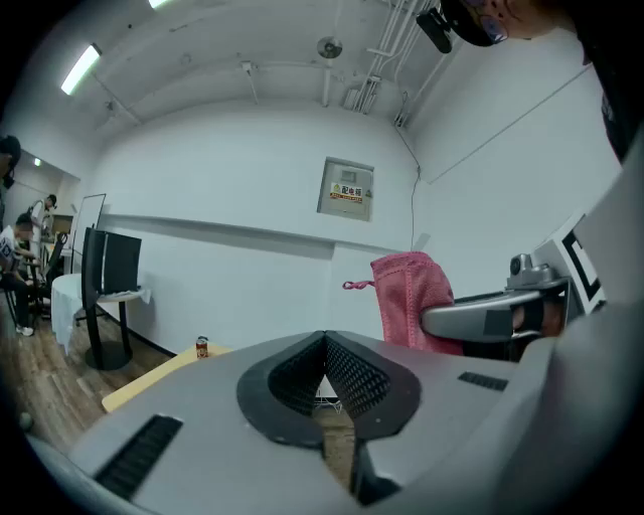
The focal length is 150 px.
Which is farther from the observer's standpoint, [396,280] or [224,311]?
[224,311]

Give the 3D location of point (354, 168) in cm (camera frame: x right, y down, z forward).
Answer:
(30.9, -83.8, 131.9)

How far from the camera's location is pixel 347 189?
4.213 feet

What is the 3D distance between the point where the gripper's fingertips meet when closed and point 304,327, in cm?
126.7

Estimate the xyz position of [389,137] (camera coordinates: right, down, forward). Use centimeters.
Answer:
(76.1, -134.0, 137.1)

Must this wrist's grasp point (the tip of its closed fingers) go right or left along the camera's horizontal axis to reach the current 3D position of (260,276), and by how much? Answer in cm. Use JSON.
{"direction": "left", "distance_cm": 55.0}

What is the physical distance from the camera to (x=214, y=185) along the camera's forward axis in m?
1.142

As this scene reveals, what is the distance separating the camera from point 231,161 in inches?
46.41

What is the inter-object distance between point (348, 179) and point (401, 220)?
615 millimetres

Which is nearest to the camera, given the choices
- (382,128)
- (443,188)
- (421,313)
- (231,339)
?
(421,313)

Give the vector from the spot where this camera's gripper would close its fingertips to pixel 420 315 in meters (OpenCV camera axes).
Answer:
(0.082, 0.002, 0.011)

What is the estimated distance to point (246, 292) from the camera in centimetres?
123.0

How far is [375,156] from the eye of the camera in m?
1.321

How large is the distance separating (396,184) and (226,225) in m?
1.607

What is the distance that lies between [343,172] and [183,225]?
1.697 meters

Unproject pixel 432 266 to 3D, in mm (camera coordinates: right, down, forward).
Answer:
(109, 10, 132)

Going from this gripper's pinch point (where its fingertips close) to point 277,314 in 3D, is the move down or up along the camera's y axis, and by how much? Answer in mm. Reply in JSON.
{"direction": "down", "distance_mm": 452}

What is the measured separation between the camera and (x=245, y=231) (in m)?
1.291

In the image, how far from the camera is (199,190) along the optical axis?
1.124 meters

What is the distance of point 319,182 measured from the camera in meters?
1.232

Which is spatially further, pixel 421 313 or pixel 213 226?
pixel 213 226

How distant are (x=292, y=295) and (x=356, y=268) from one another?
1.947 ft

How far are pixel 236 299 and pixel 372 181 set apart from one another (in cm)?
164.7

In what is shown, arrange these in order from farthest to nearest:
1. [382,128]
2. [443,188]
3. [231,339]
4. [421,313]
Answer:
[382,128] → [231,339] → [443,188] → [421,313]

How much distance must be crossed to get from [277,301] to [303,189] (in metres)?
0.978

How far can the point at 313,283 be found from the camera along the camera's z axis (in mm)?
1293
